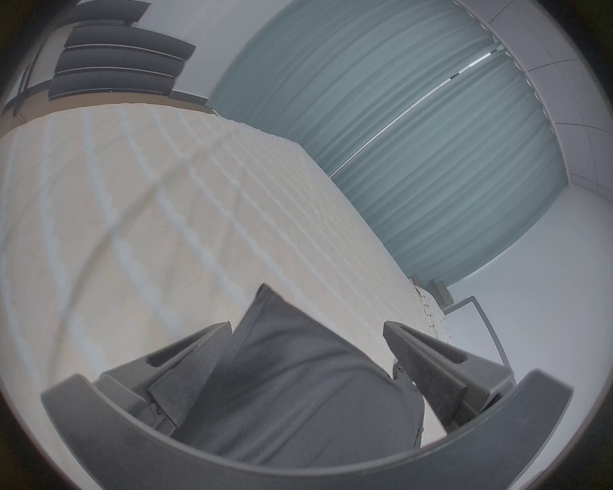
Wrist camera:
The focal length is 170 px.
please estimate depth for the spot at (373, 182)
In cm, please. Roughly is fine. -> 131 cm, roughly.
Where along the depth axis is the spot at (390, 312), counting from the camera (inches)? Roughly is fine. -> Looks like 20 in.
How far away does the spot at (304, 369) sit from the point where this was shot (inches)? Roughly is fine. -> The depth is 7 in.
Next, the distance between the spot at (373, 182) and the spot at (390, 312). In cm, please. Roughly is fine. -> Close to 114 cm.
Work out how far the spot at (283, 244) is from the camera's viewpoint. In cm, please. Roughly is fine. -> 31 cm or so.
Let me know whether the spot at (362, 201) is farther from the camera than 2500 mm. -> No.
